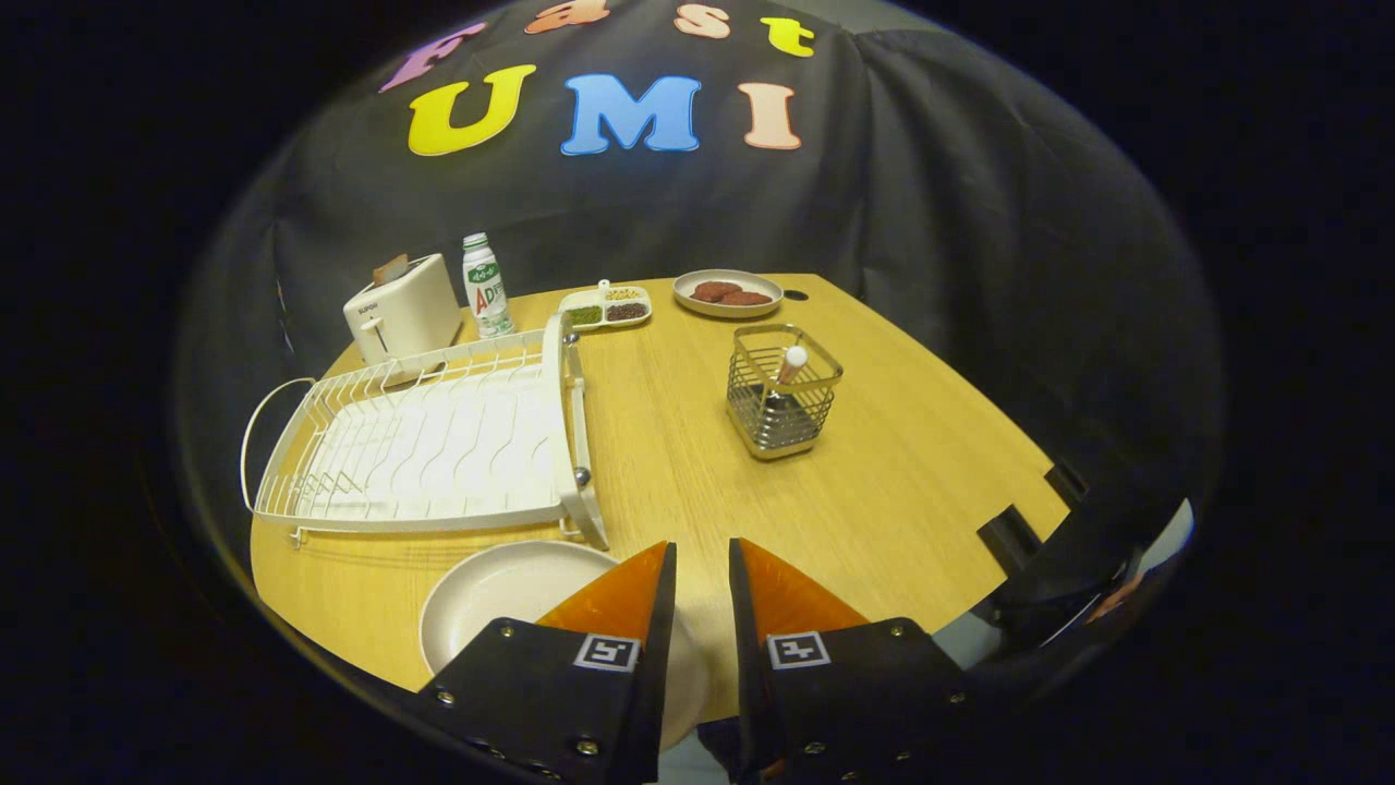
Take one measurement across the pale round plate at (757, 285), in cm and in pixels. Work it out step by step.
True span ≈ 19.9 cm
Edges: (675, 293), (783, 293)
Span in the image = 783 - 675 = 108 px
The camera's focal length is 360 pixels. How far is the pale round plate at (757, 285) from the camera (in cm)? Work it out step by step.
Depth = focal length * true span / span in the image = 360 * 19.9 / 108 = 66.3 cm
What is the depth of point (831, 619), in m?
0.079
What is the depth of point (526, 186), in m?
0.585
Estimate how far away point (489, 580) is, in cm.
18.6
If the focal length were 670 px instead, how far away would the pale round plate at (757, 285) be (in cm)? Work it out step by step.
Depth = focal length * true span / span in the image = 670 * 19.9 / 108 = 123.5 cm
